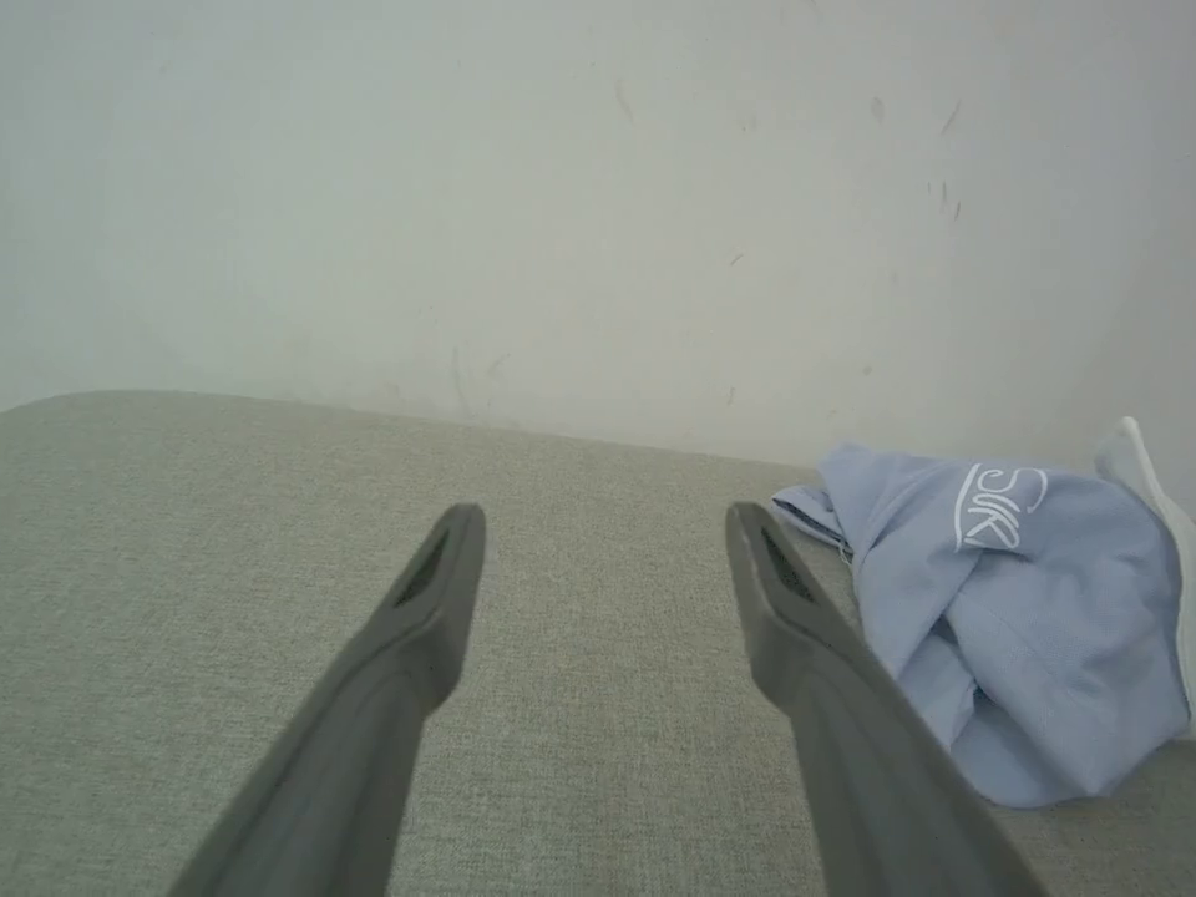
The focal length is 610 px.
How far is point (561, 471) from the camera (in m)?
0.388
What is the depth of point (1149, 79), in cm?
45.8
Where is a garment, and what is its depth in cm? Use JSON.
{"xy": [1044, 608], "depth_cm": 23.2}
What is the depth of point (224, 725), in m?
0.202
